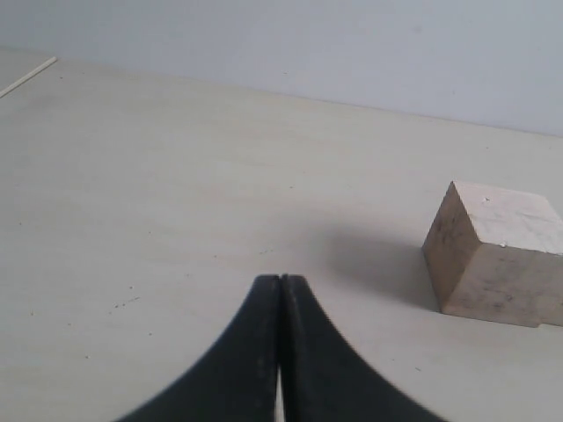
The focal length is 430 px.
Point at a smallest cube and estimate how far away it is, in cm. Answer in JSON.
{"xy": [493, 246], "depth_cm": 29.6}
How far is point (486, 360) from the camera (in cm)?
30.9
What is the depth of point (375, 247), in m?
0.39
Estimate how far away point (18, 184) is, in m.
0.42
